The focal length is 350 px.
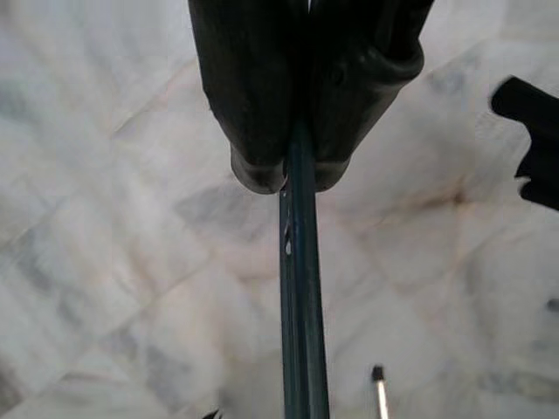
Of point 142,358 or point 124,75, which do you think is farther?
point 142,358

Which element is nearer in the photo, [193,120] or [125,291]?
[193,120]

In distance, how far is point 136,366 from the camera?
82.0cm

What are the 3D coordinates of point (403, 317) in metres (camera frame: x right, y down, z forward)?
(0.288, 0.237, 0.803)

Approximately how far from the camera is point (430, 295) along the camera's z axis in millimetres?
793

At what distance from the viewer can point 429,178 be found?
0.720 metres

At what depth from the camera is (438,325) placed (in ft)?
2.661

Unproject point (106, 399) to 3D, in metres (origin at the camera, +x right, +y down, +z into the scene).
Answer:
(-0.422, 0.452, 0.845)

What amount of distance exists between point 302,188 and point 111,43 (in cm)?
69.4

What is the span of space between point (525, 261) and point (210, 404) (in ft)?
2.677

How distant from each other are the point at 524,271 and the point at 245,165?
3.023 feet

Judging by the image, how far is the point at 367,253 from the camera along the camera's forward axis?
2.485 feet

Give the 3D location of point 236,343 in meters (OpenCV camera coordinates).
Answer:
(-0.100, 0.299, 0.807)

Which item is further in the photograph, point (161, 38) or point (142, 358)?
point (142, 358)

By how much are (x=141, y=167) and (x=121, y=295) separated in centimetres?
29.9

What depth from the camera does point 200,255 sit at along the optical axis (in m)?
0.733

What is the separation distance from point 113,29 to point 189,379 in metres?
0.760

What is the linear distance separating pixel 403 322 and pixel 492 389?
0.309m

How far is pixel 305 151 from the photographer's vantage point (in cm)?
6.9

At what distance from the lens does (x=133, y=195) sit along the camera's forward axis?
698mm

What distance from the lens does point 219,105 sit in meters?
0.063
